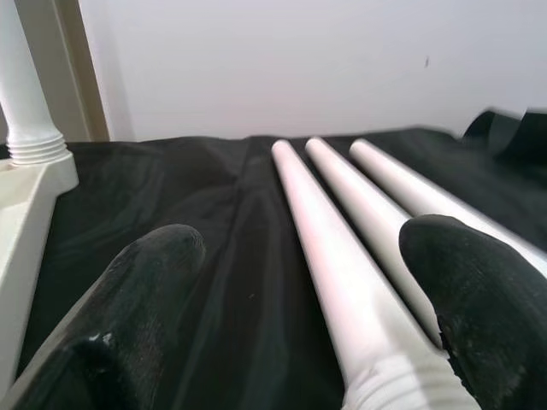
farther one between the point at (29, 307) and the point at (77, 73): the point at (77, 73)
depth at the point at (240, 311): 8.8 inches
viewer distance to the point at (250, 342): 8.0 inches
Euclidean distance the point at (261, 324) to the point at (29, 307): 6.2 inches
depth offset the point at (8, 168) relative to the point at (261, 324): 4.3 inches
